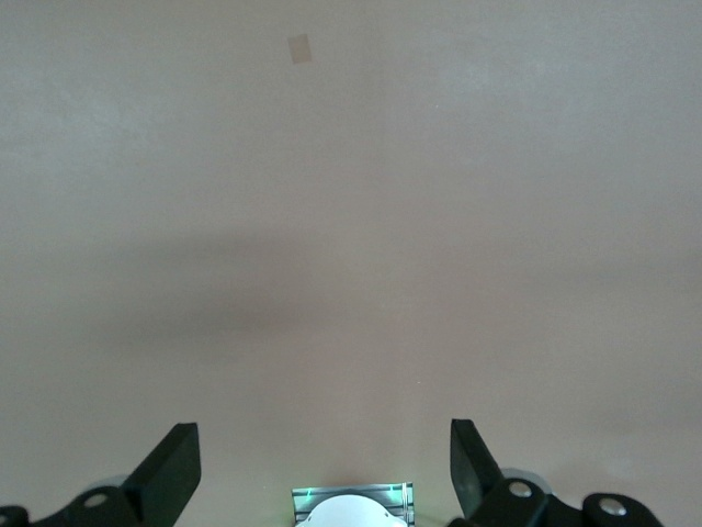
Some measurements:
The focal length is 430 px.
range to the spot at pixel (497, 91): 50.8 cm
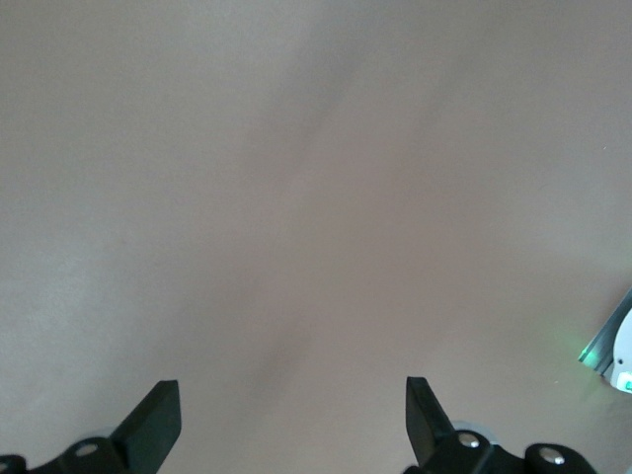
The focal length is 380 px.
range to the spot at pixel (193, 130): 30.2 cm
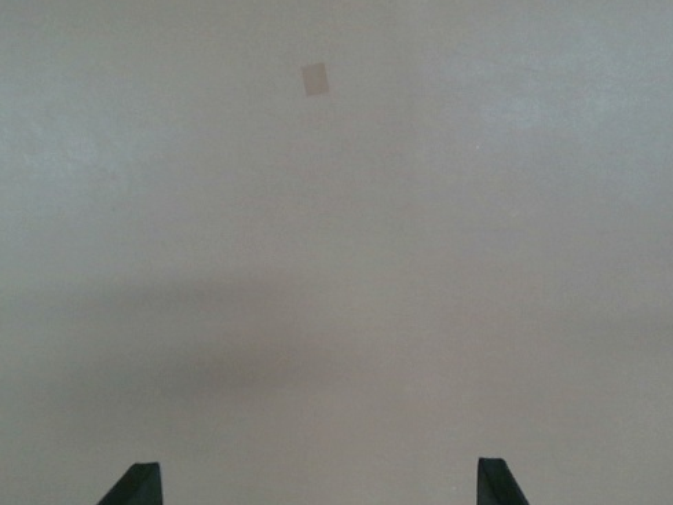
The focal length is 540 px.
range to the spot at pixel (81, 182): 56.6 cm
